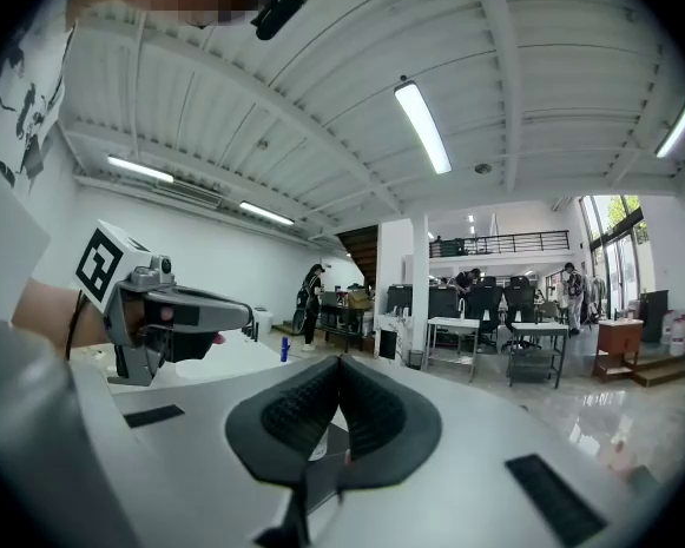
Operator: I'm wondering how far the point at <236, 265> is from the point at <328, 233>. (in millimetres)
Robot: about 2719 millimetres
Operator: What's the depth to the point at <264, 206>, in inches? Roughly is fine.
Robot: about 153 inches
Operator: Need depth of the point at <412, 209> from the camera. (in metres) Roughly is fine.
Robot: about 3.35 metres
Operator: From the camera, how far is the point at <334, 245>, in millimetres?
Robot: about 5933 millimetres
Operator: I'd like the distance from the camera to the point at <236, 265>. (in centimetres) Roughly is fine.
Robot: about 448 centimetres
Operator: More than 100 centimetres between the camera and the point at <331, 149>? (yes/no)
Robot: yes
